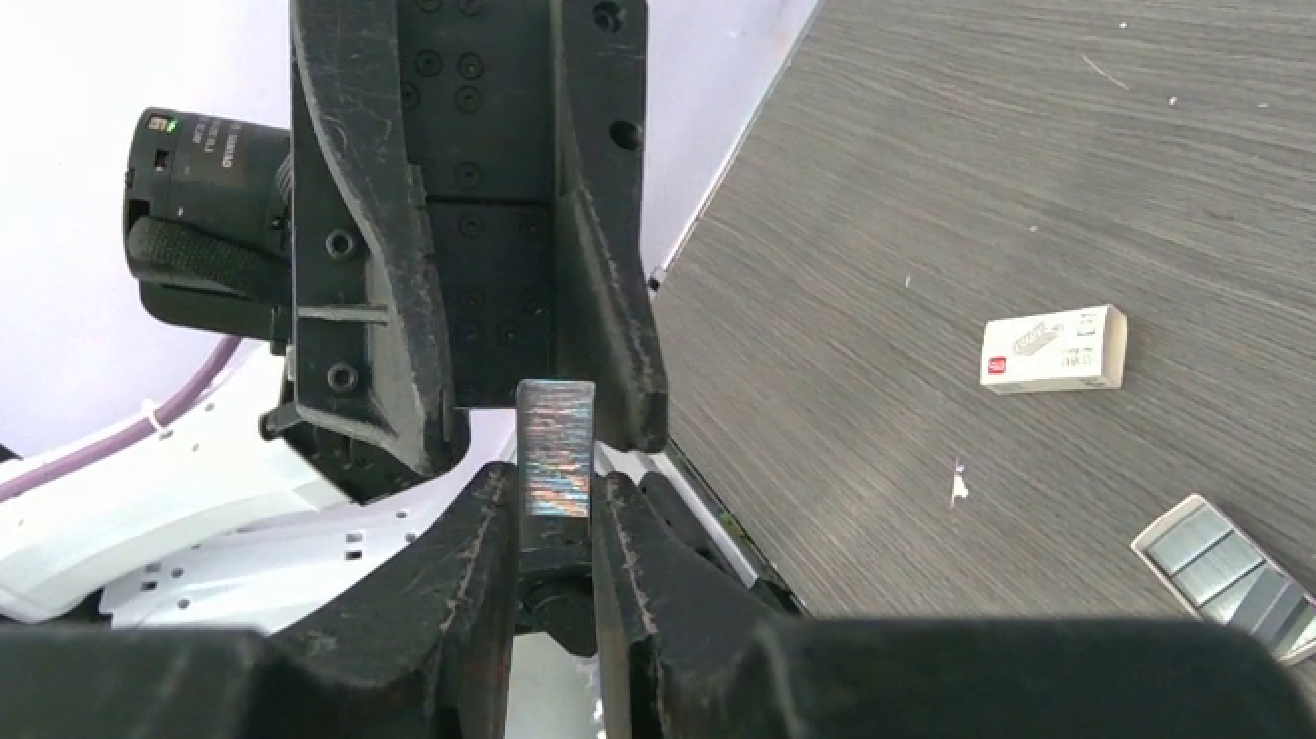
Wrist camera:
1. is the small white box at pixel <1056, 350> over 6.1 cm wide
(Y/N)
N
